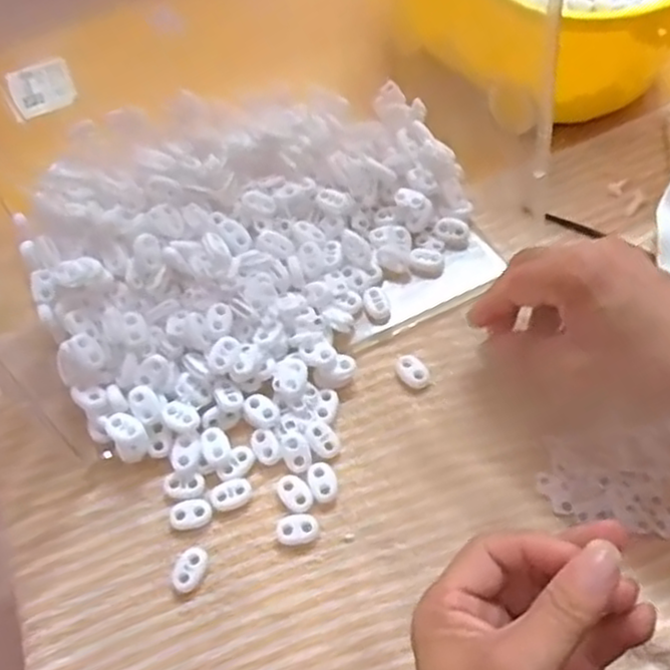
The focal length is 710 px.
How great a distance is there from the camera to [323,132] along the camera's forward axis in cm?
45.7

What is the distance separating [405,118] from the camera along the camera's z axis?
0.466m

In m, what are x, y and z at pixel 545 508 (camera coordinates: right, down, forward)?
(0.111, 0.091, 0.372)

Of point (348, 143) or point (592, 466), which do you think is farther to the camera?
point (348, 143)

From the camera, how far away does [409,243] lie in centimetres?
45.0

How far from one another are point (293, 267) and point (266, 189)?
0.056 m

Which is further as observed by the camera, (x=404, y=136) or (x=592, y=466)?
(x=404, y=136)

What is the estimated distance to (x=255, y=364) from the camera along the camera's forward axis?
406 millimetres

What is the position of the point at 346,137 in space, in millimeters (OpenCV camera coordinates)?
(8, -130, 470)

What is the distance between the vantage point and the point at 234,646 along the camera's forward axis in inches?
13.79

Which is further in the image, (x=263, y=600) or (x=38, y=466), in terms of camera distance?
(x=38, y=466)

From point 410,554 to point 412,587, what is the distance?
0.66 inches

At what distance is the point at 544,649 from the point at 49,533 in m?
0.266

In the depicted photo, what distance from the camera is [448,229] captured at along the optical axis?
45.5 cm

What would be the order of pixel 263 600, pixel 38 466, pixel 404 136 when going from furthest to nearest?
pixel 404 136, pixel 38 466, pixel 263 600

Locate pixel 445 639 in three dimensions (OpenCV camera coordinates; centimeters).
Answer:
(4.5, 12.5, 28.9)

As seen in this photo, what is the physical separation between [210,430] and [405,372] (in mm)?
116

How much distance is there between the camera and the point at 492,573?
0.305 m

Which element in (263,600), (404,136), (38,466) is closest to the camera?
(263,600)

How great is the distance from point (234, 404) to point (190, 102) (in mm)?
185

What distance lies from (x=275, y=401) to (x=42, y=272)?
0.150m

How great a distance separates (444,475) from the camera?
1.269 ft

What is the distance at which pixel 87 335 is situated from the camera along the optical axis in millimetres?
402
